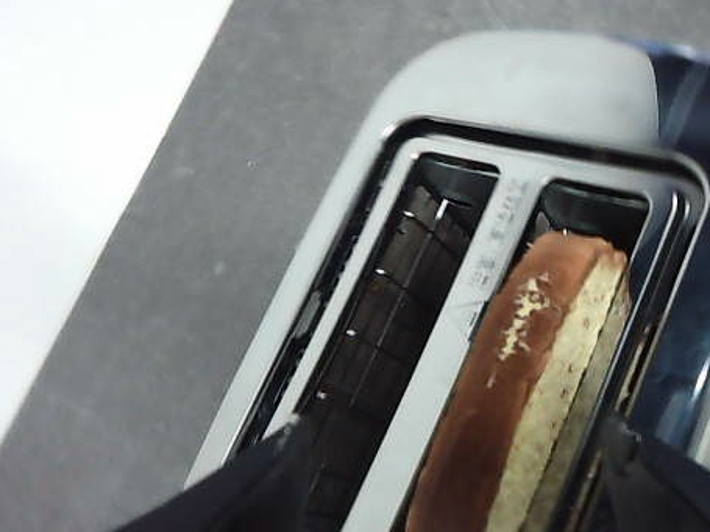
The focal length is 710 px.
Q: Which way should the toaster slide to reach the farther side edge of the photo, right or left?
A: Left.
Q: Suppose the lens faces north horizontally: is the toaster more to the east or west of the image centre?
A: East.
